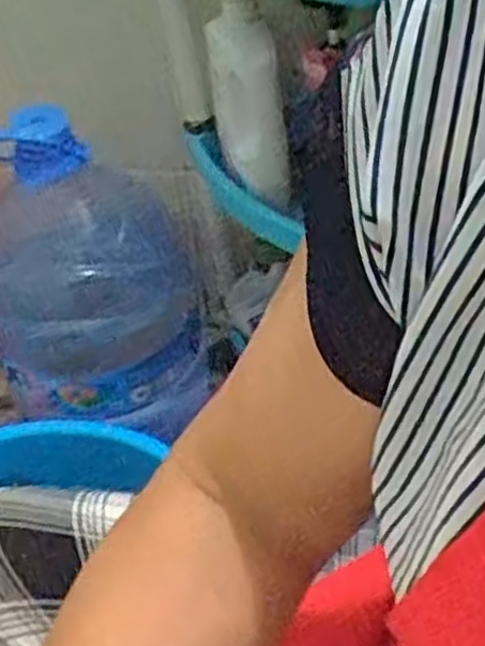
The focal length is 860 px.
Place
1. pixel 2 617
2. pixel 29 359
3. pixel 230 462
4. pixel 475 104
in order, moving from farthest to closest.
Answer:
pixel 29 359, pixel 2 617, pixel 230 462, pixel 475 104

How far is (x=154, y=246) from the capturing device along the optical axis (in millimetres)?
973

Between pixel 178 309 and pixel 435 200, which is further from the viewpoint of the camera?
pixel 178 309

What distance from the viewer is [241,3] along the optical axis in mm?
856

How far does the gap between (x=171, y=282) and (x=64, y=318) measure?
5.29 inches

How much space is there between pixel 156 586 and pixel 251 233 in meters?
0.726

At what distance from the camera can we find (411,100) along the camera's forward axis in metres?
0.234

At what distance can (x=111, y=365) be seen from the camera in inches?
40.25

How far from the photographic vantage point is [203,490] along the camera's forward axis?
0.362m

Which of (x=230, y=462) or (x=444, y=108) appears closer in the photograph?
(x=444, y=108)

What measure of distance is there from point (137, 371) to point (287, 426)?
2.226 feet

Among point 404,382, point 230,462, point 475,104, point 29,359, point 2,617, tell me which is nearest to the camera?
point 475,104

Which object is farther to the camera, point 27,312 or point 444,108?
point 27,312

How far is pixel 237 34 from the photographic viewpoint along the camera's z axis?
2.843 feet

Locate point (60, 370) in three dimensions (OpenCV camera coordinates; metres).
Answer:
(-0.207, 0.055, 0.988)

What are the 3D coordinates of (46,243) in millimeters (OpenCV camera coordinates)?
(-205, -83, 919)

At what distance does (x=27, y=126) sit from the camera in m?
0.844

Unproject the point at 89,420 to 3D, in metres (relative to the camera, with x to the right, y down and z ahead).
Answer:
(-0.172, 0.111, 0.971)

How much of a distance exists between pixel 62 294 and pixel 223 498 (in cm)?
62.3

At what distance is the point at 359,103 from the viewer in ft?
0.863

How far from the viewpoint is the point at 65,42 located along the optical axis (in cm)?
80.9

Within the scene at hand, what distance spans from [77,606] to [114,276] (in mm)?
648

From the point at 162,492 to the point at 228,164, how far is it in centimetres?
64.9
